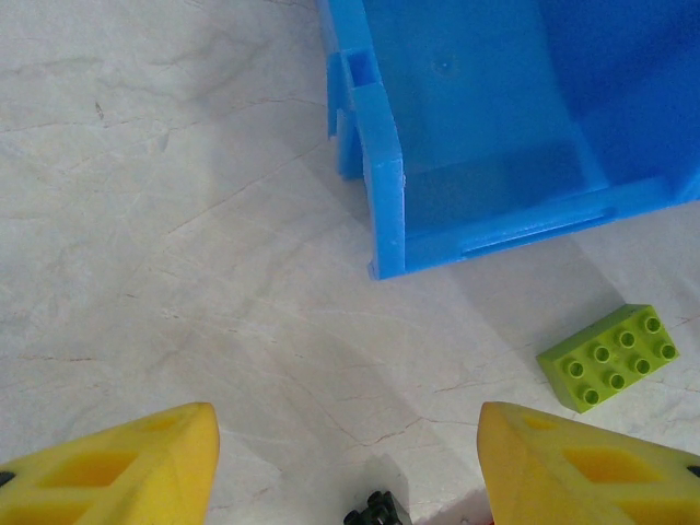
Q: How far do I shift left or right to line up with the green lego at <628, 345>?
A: 15.0 cm right
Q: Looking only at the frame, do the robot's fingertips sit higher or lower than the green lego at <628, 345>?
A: lower
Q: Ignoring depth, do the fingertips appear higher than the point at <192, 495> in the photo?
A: yes
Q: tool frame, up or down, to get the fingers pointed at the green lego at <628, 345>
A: down
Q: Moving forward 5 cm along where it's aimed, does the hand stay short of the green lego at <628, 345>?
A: yes
